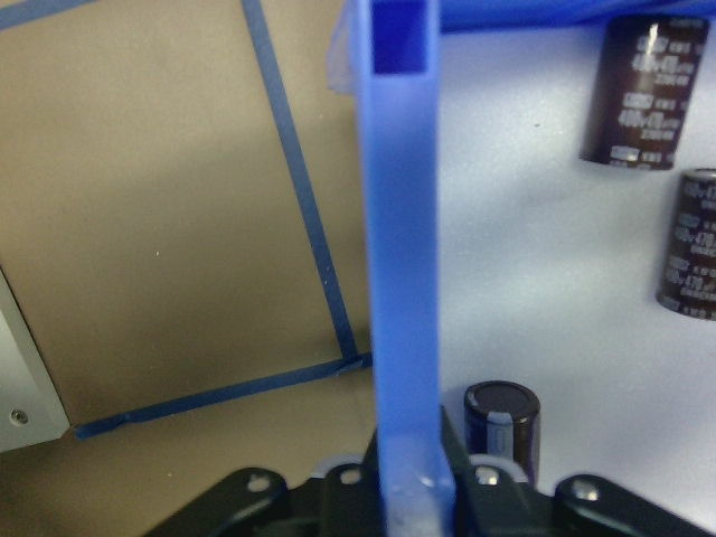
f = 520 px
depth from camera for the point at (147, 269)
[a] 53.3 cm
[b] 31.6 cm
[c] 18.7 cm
b
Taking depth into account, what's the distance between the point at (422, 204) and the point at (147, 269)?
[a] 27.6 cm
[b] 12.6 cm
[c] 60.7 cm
a
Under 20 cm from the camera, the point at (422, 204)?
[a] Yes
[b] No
a
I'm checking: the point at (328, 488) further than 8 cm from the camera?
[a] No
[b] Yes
b
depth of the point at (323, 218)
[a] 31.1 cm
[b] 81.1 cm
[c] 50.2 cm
a
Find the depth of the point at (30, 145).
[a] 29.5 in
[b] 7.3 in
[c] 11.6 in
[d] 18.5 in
c
